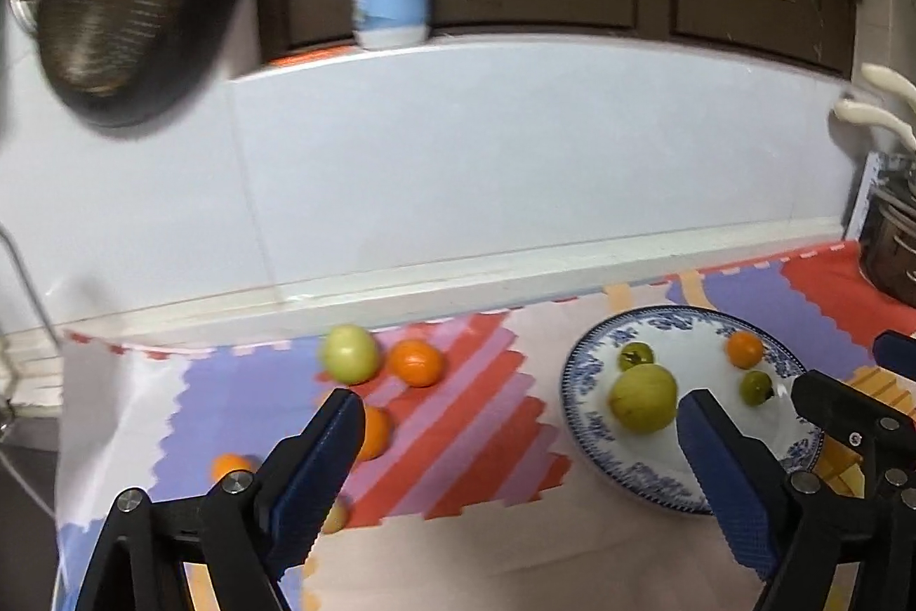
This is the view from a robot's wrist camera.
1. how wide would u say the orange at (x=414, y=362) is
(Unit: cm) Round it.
4 cm
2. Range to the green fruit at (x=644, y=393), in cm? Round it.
The depth is 27 cm.
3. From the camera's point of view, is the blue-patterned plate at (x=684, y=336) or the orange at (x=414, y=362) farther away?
The blue-patterned plate, I'd say.
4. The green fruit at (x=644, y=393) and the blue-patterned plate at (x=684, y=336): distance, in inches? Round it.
~5 in
